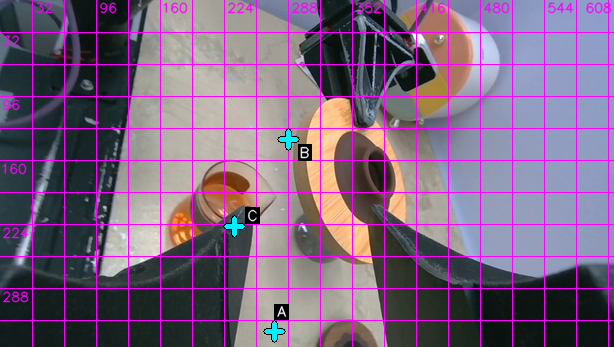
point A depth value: 40.9cm.
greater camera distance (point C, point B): Point B.
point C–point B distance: 46.8cm.
